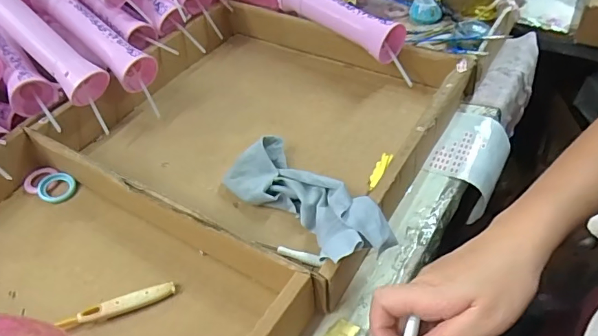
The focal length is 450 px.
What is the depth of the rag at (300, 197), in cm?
42.3
